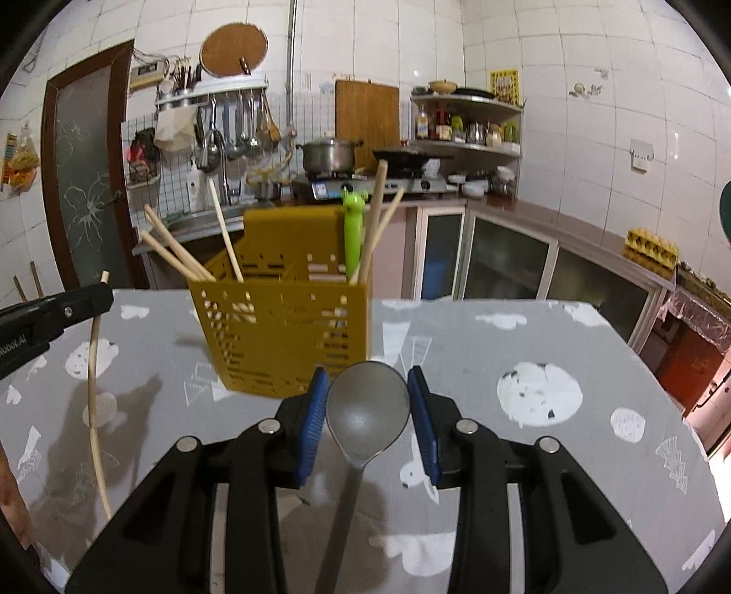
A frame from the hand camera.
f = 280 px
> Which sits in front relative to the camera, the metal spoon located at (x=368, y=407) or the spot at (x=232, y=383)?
The metal spoon located at (x=368, y=407) is nearer the lens.
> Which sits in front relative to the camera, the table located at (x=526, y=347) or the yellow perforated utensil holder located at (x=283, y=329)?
The yellow perforated utensil holder is nearer the lens.
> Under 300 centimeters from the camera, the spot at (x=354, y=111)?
yes
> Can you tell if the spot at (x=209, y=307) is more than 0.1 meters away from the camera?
yes
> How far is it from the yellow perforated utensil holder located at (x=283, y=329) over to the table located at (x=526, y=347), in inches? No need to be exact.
That's roughly 12 inches.
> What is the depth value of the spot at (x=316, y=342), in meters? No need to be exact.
Close to 0.22 meters.
